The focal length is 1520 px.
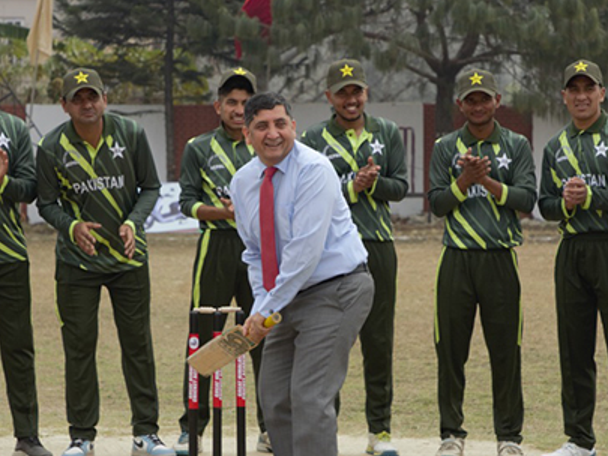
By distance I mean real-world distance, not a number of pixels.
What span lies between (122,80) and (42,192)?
2765 centimetres

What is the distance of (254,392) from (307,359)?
17.4ft

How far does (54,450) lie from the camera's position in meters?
9.09

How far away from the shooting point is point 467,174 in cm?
849

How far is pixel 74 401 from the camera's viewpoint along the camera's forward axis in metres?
8.69

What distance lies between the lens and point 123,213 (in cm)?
881

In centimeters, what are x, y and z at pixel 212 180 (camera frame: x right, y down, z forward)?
(-54, -28, 897)

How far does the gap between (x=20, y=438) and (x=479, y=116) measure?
323cm

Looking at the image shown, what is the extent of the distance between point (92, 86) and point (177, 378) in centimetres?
417

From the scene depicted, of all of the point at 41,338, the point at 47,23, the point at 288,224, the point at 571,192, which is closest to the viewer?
the point at 288,224

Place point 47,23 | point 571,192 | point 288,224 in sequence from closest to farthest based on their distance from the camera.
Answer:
point 288,224 < point 571,192 < point 47,23

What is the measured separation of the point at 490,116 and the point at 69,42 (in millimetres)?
33209

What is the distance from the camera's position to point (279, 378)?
672 cm

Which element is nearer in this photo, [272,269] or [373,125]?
[272,269]

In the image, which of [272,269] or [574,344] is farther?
[574,344]

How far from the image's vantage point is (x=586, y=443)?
8621 millimetres

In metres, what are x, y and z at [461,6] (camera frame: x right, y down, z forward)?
(3.19, -4.47, 30.96)

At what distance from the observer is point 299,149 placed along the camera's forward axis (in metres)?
6.67

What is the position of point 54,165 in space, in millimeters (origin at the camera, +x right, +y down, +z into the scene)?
(-1445, -361, 8782)

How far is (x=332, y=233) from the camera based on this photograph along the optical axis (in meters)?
6.69

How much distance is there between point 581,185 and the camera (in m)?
8.25

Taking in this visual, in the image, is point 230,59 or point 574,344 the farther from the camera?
point 230,59

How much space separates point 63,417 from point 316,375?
4.41 m
